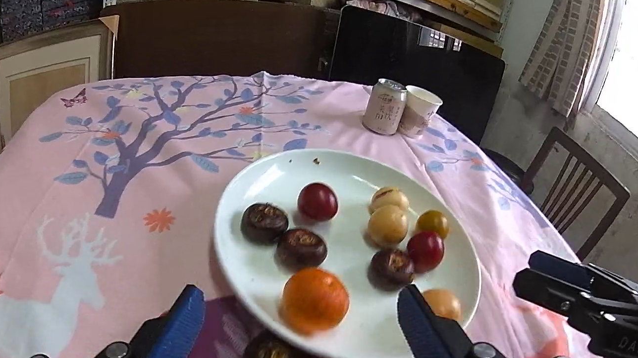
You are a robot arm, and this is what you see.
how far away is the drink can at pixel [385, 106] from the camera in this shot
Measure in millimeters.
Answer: Looking through the camera, the drink can at pixel [385, 106] is about 487 mm away.
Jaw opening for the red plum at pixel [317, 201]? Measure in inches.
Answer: From the image, the width of the red plum at pixel [317, 201] is estimated at 1.5 in.
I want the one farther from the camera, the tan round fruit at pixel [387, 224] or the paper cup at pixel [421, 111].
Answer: Given the tan round fruit at pixel [387, 224] and the paper cup at pixel [421, 111], the farther one from the lens is the paper cup.
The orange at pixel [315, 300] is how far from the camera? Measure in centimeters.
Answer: Relative to the camera, the orange at pixel [315, 300] sits at a depth of 19.4 cm.
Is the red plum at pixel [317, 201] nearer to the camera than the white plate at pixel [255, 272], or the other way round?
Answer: Of the white plate at pixel [255, 272] and the red plum at pixel [317, 201], the one in front from the camera's view is the white plate.
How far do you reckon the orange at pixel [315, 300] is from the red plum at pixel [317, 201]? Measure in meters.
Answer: The estimated distance from the red plum at pixel [317, 201] to the orange at pixel [315, 300] is 0.114 m.
